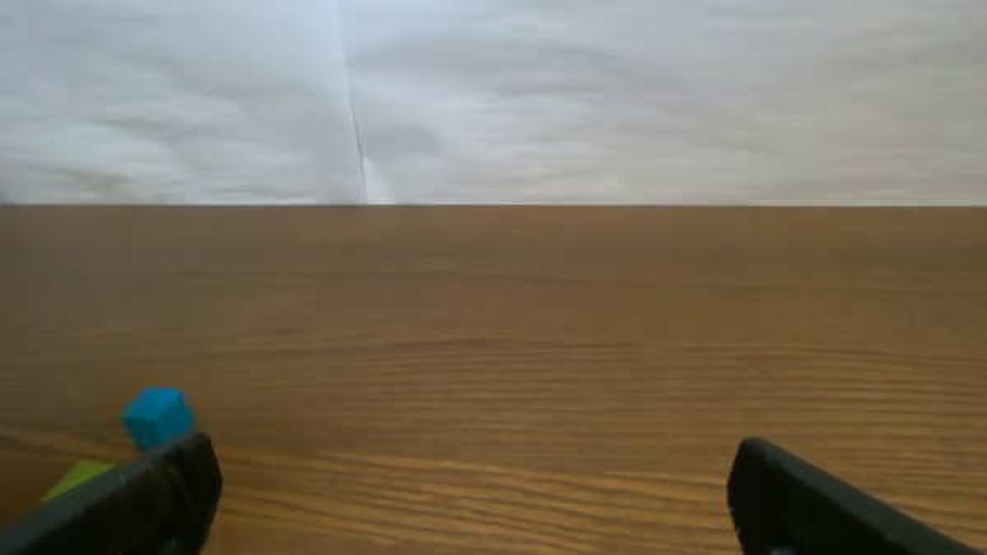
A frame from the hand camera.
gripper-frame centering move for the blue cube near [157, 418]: Left by 20 centimeters, down by 15 centimeters.
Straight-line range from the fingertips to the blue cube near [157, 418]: 31 centimeters.
